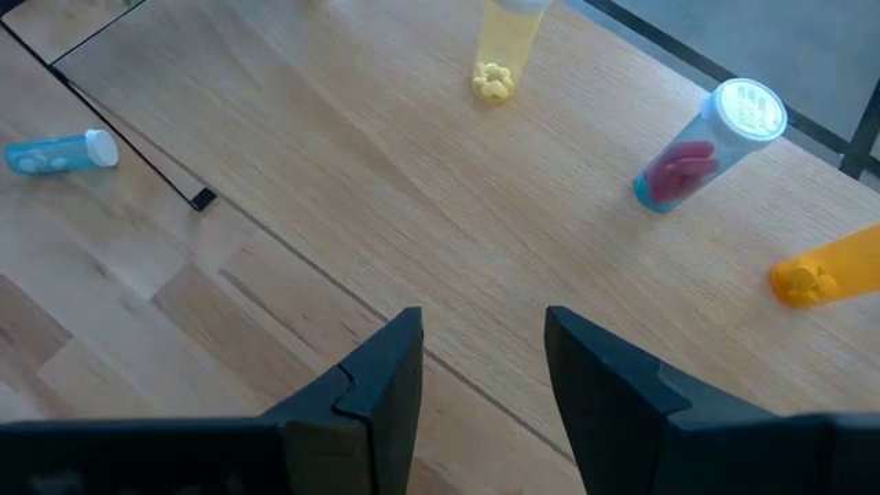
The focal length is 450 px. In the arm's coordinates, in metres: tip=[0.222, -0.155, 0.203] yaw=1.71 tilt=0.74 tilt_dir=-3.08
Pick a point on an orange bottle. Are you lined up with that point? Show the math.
Orange bottle: pixel (832, 268)
Going straight down, the gripper lands at: (463, 362)
Offset right in the picture ≈ 0.145 m
Offset up in the picture ≈ 0.034 m
Picture right, in the arm's axes = (cos(yaw), sin(yaw)) = (cos(1.71), sin(1.71)) = (-0.139, 0.990)
Picture up, in the arm's axes = (-sin(yaw), cos(yaw)) = (-0.990, -0.139)
Move = offset right × picture right + offset up × picture up = 0.145 × (-0.139, 0.990) + 0.034 × (-0.990, -0.139) = (-0.054, 0.139) m
New position = tip + move = (0.222, -0.155) + (-0.054, 0.139) = (0.168, -0.016) m
Length of the move = √((-0.054)² + 0.139²) = 0.149 m
Lined up (within 0.02 m)? 0.149 ≥ 0.02, so no
